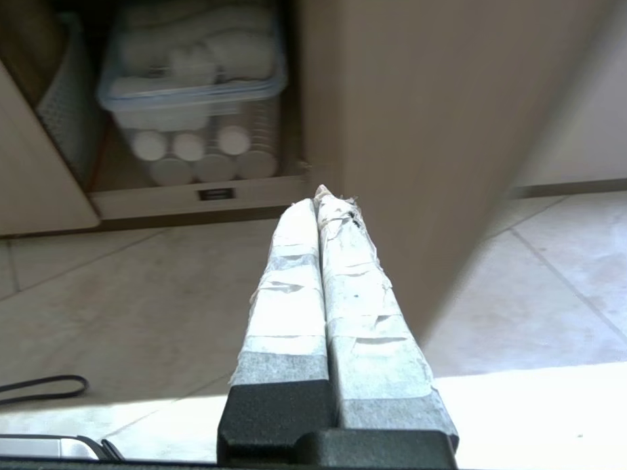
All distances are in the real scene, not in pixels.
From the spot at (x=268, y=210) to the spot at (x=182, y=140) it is 232 mm.
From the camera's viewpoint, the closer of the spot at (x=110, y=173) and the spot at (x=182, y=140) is the spot at (x=182, y=140).
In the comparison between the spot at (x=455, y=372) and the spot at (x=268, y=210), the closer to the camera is the spot at (x=455, y=372).
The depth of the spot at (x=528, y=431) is 688 mm.
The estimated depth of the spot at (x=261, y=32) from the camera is 793 mm.
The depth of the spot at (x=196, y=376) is 718 mm.
